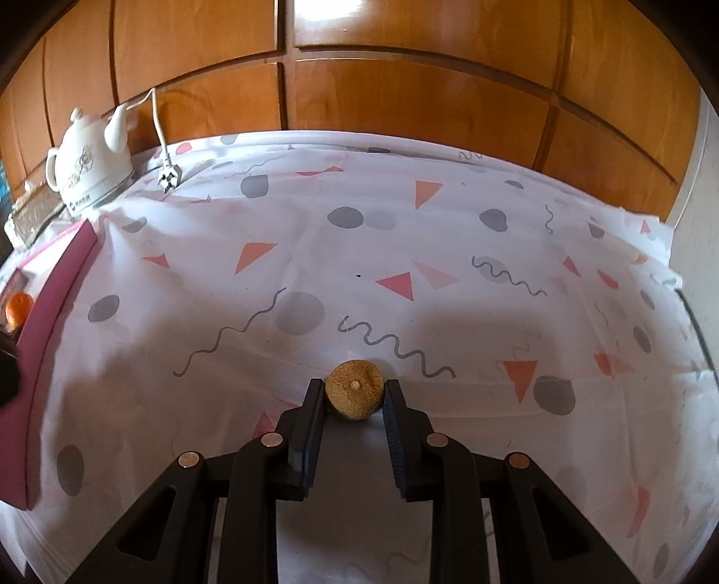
<question>Find which of the spot at (x=177, y=194) and the spot at (x=138, y=467) lies farther from the camera.</question>
<answer>spot at (x=177, y=194)</answer>
<question>How far does the camera sit from the spot at (x=370, y=232), in millimeters? Just the number.</question>
<answer>213</answer>
<question>How far is the spot at (x=309, y=475) away from the spot at (x=370, y=232), in millimeters? Just the number.</question>
<answer>183</answer>
<question>Identify the one closer to the camera: the spot at (x=266, y=368) or the spot at (x=410, y=90).</question>
<answer>spot at (x=266, y=368)</answer>
<question>Depth of the spot at (x=309, y=475) from the viewer, in millimeters? Just the number.</question>
<answer>71</answer>
<question>What's the length of the vector from the spot at (x=138, y=467) to the spot at (x=283, y=519), in millimeters? Just the number.</question>
<answer>75</answer>
